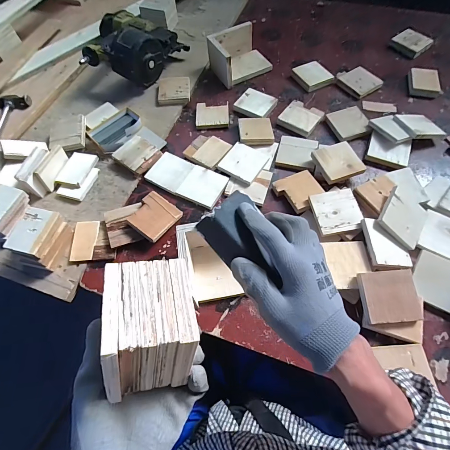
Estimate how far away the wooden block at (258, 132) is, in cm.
67.8
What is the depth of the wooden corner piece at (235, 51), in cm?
79.4
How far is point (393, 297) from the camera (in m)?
0.461
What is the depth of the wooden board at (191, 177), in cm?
63.5
